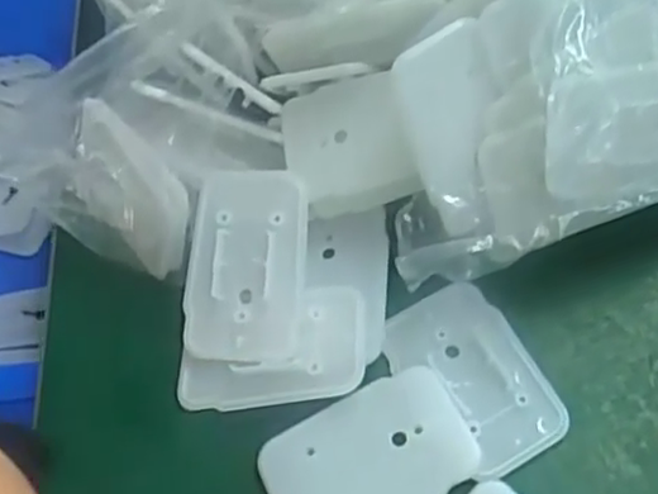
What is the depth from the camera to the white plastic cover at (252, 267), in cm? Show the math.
Edge pixels: (254, 171), (237, 361)
Physical size parallel to the image plane ≈ 6.9 cm
Size in the image = √((254 − 237)² + (361 − 171)²) = 191 px
Focal length ≈ 820 px
Distance = focal length × physical size ÷ size in the image = 820 × 6.9 ÷ 191 = 29.6 cm
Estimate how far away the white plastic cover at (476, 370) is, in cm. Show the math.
Edge pixels: (419, 301), (527, 461)
Physical size parallel to the image plane ≈ 6.8 cm
Size in the image = √((527 − 419)² + (461 − 301)²) = 193 px
Distance = focal length × physical size ÷ size in the image = 820 × 6.8 ÷ 193 = 28.9 cm
